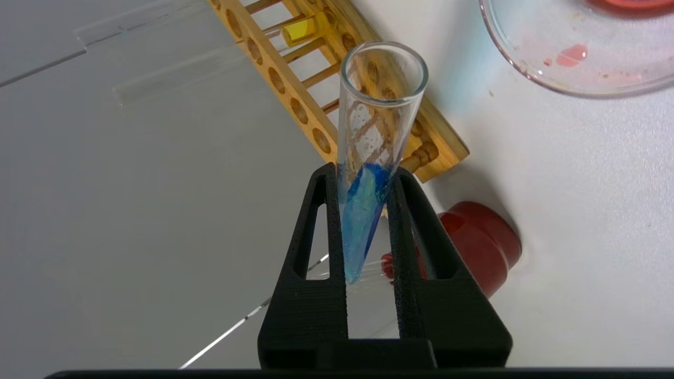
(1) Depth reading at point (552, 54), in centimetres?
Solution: 16.6 centimetres from the camera.
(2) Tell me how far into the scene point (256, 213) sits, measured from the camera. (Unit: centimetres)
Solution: Somewhere near 44.1 centimetres.
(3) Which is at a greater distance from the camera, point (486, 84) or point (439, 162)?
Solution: I'd go with point (439, 162).
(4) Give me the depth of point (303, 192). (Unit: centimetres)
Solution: Maybe 46.0 centimetres.
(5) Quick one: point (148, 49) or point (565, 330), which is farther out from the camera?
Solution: Point (148, 49), it's more distant.
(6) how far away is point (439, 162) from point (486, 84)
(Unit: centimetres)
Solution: The distance is about 7.8 centimetres.
